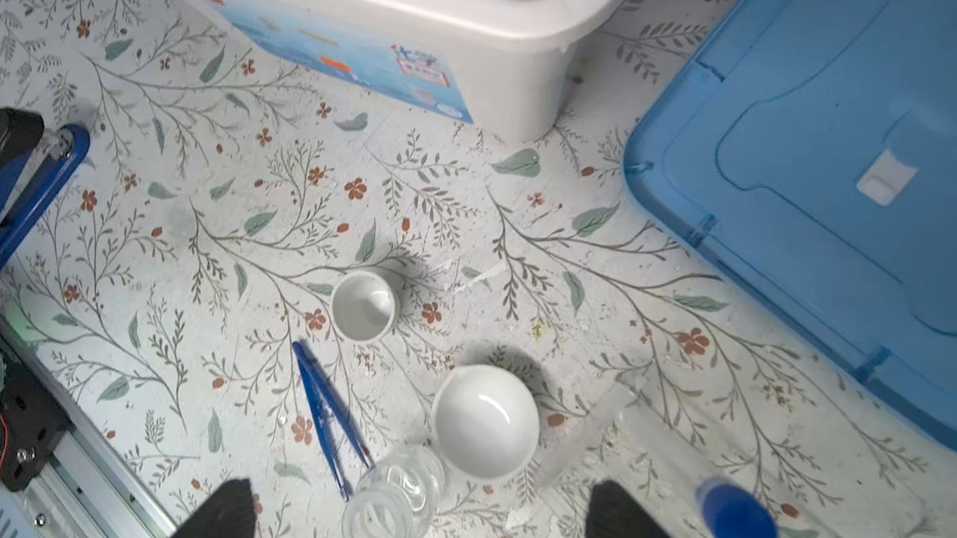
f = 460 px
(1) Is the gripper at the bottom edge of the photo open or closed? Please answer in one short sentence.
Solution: The gripper is open.
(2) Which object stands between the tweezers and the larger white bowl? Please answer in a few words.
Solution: A clear, transparent container
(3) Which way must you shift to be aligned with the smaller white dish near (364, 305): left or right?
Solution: Left.
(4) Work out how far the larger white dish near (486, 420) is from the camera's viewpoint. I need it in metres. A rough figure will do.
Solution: 0.29 metres.
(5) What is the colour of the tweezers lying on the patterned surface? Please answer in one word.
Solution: Blue
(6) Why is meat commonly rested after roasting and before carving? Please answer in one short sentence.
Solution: Resting helps the meat retain more of its juices when it is carved.
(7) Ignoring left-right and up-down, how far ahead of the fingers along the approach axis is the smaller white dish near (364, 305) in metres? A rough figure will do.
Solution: 0.21 metres.
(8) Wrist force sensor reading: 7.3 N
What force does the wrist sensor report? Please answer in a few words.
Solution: 7.3 N
